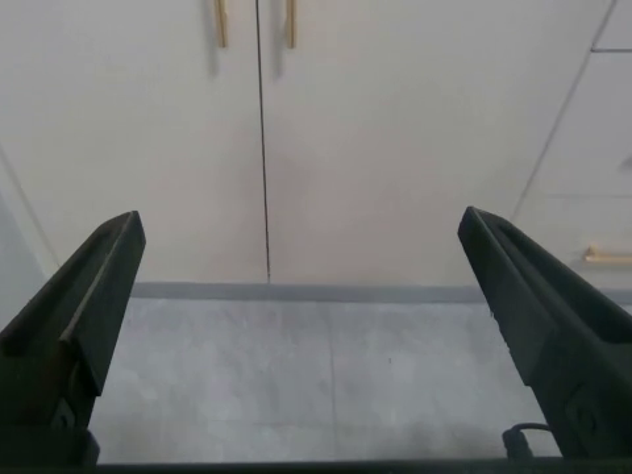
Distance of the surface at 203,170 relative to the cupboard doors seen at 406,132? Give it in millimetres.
approximately 312 mm
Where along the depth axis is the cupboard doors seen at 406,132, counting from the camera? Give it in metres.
approximately 0.64 m
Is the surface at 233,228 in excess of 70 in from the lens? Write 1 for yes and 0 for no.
0
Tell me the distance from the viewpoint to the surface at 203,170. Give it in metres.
approximately 0.67 m
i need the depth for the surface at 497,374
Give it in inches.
approximately 35 in
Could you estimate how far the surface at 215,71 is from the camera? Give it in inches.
approximately 22 in
